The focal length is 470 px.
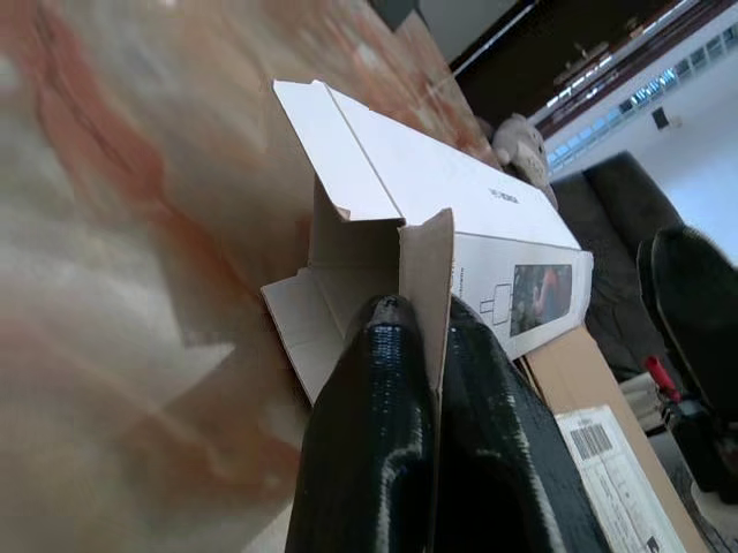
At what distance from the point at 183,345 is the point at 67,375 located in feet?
0.087

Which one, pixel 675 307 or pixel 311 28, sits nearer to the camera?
pixel 675 307

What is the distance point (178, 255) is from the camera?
0.125m

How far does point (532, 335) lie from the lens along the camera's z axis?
0.775 feet

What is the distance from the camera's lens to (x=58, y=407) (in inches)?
3.36

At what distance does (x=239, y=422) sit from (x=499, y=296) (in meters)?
0.115

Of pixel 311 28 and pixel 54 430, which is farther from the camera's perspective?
pixel 311 28

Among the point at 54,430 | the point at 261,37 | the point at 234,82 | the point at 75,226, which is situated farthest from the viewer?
the point at 261,37

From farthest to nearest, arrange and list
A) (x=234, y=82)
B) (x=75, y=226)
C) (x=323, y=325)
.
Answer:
1. (x=234, y=82)
2. (x=323, y=325)
3. (x=75, y=226)

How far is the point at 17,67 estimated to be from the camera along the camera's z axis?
4.64 inches

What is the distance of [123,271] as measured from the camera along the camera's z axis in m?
0.110

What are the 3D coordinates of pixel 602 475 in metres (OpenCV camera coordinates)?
(0.114, 0.098, 0.226)

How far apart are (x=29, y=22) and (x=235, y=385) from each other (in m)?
0.117

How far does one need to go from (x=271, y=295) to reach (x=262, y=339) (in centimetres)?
1.6

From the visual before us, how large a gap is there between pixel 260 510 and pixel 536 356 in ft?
0.593

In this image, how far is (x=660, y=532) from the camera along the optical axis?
0.773 ft

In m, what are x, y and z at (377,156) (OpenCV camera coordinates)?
(0.002, -0.040, 0.154)

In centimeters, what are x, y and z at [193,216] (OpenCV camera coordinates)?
(-5.3, -1.8, 13.7)

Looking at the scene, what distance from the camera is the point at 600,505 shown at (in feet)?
0.681

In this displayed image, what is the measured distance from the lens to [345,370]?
0.228 feet

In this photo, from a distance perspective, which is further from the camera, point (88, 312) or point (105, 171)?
point (105, 171)

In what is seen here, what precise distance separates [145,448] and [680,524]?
304mm

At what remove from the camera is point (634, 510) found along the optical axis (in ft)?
0.748
